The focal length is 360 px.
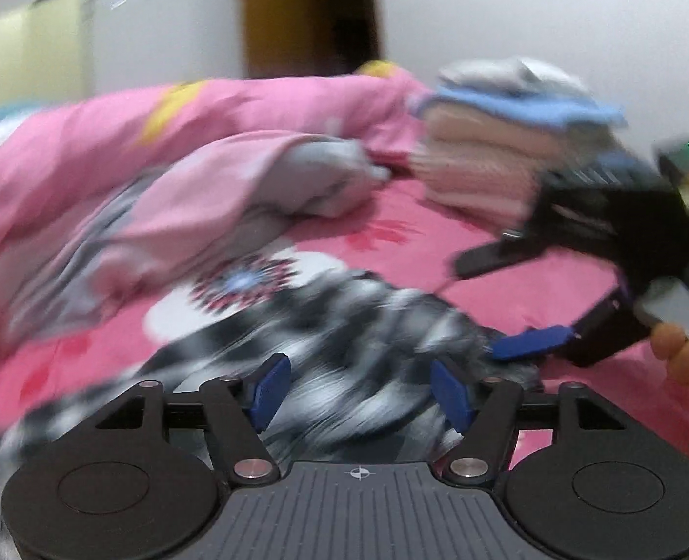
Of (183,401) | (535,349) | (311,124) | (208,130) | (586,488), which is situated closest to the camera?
(586,488)

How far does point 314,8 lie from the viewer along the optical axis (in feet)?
6.99

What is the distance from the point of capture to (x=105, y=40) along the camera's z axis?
1591 mm

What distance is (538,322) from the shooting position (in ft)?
0.91

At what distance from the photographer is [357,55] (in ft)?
7.14

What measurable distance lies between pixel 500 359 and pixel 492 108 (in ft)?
1.07

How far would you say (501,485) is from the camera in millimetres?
55

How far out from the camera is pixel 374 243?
48.9 cm

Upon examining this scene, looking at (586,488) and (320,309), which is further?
(320,309)

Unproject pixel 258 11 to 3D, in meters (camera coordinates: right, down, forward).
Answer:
(-0.588, -1.747, 1.875)

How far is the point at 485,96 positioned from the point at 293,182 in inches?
10.95

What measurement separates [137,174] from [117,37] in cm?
223.7

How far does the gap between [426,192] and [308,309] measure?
0.42 meters

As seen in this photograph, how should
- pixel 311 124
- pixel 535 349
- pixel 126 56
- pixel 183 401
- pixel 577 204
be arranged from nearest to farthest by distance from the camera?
1. pixel 183 401
2. pixel 577 204
3. pixel 535 349
4. pixel 311 124
5. pixel 126 56

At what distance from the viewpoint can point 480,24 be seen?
4.202 feet

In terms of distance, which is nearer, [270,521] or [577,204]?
[270,521]

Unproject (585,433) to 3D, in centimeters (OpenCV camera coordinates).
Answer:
(5.1, 3.3, 6.1)

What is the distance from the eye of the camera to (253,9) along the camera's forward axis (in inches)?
72.79

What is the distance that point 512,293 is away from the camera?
0.33 meters

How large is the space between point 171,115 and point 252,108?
14.1 cm

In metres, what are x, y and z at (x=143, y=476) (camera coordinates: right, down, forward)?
(-0.038, 0.036, 0.053)

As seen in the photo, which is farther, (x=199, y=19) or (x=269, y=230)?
(x=199, y=19)

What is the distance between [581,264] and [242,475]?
0.43m
